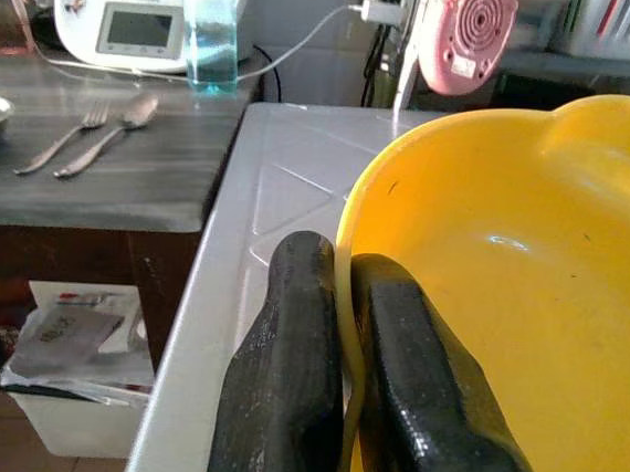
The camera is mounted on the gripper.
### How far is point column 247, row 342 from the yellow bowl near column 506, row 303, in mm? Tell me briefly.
Approximately 106 mm.

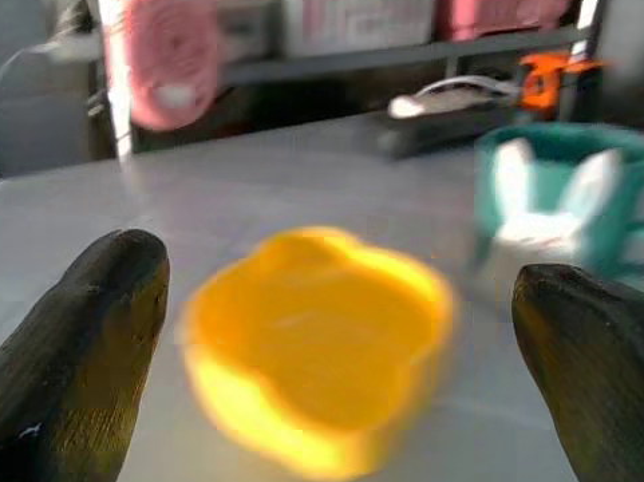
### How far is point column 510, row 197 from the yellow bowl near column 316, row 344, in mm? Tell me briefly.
Approximately 121 mm.

